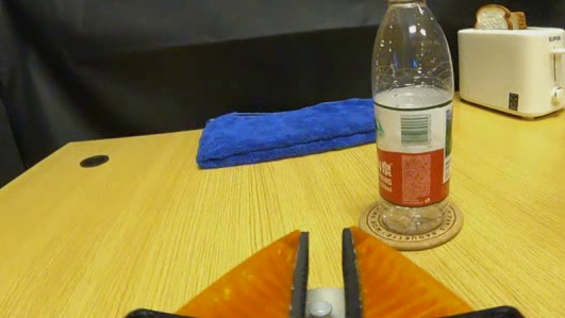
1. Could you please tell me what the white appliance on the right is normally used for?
Toasting bread.
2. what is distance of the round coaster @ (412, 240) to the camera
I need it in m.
0.251
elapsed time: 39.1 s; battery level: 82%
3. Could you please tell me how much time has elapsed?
The elapsed time is 39.1 seconds.
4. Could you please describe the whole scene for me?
A light wooden table holds a clear plastic bottle standing on a round coaster, with a folded blue towel behind it and a white toaster with bread in it at the right. Orange gripper fingers reach in from the bottom edge, and dark fabric hangs in the background.
